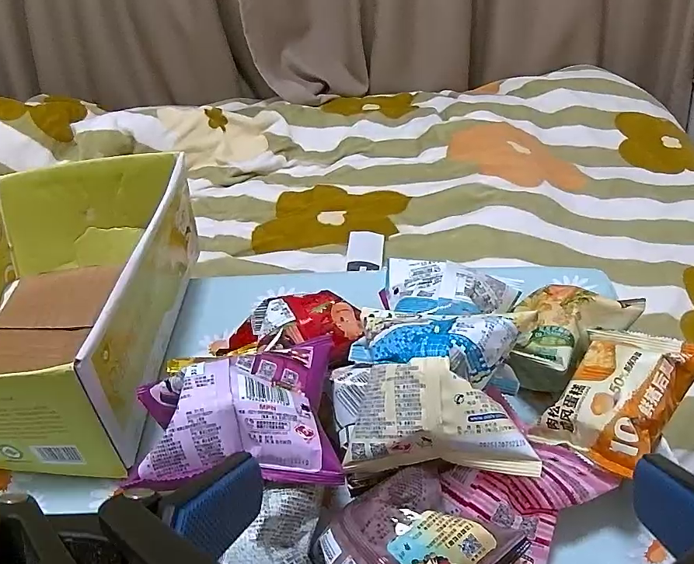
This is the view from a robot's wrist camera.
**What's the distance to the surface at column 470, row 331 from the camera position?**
32.8 cm

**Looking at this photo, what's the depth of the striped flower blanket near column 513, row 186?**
96.2 cm

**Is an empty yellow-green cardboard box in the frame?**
Yes

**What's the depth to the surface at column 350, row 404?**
34.9 cm

